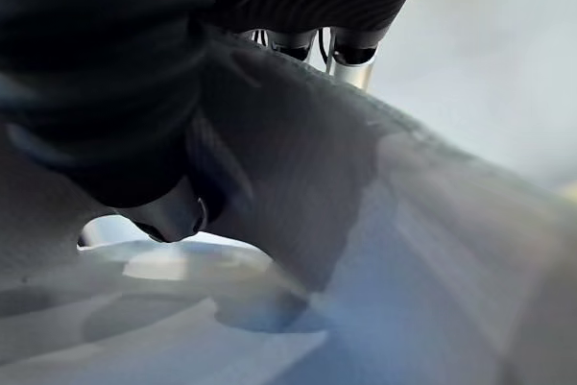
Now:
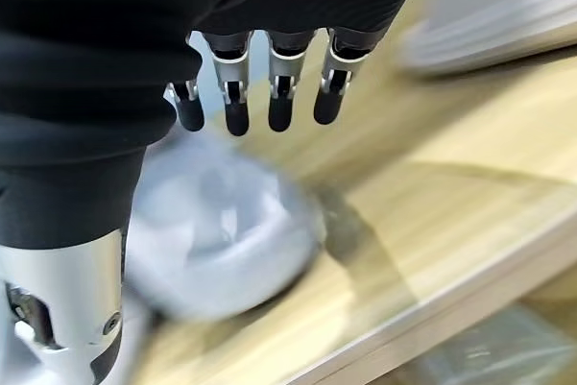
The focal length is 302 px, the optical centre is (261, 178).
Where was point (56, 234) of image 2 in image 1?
on the gripper
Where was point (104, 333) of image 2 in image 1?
on the gripper
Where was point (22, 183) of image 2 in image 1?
on the gripper
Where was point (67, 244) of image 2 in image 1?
on the gripper
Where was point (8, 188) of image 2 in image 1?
on the gripper
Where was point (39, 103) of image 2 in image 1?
on the gripper
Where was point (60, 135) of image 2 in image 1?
on the gripper
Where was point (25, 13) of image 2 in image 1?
on the gripper
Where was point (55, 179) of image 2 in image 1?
on the gripper
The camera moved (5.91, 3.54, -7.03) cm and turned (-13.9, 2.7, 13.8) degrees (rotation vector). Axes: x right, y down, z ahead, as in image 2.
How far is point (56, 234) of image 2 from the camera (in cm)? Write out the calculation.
Match in image 1: it moves with the camera, so can't triangulate
Depth by eye ≈ 5.7 cm
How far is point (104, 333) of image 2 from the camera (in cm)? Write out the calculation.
Match in image 1: it moves with the camera, so can't triangulate
Depth by eye ≈ 7.6 cm
